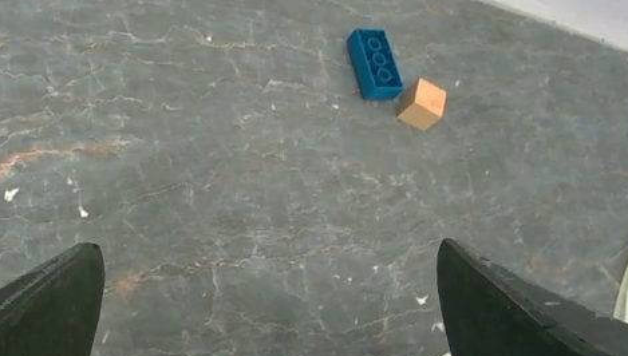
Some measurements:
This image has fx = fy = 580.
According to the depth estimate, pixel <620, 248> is 59 cm from the camera.
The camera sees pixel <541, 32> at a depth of 68 cm.
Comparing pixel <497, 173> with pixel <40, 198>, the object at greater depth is pixel <497, 173>.
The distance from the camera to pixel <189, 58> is 47 cm.
